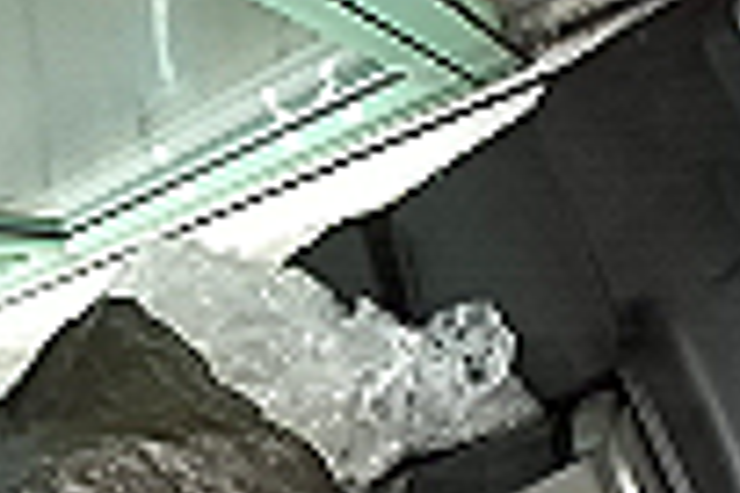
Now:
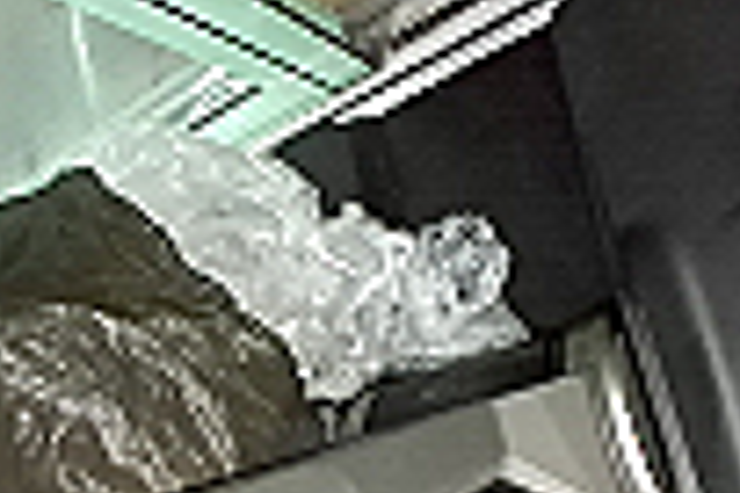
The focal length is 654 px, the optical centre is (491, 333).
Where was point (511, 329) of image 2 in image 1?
[523, 403]
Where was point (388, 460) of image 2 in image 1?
out of view
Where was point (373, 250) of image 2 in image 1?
[386, 343]
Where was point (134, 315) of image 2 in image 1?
[176, 437]
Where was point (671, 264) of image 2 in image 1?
[668, 334]
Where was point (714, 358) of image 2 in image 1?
[718, 418]
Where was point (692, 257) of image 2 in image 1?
[688, 324]
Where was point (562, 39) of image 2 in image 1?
[546, 130]
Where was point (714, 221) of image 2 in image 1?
[703, 288]
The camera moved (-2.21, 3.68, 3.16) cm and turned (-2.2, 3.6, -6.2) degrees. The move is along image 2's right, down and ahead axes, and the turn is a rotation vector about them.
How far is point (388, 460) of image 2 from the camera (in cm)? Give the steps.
In image 1: out of view, so can't triangulate
Estimated depth ≈ 21.3 cm
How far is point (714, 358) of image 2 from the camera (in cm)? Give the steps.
In image 1: (718, 418)
Lens distortion: small
Without the rotation = (718, 418) rotated by (2.2, -3.6, 6.2) degrees = (663, 412)
Parallax in y = 412 - 358 = 54 px
Pixels from centre = 412 - 333 = 79 px
Depth = (focal length * move down - pixels from centre * move ahead) / parallax = (654 * 3.68 - 79 * 3.16) / 54 = (2406.72 - 249.64) / 54 = 2157.08 / 54 = 39.9 cm
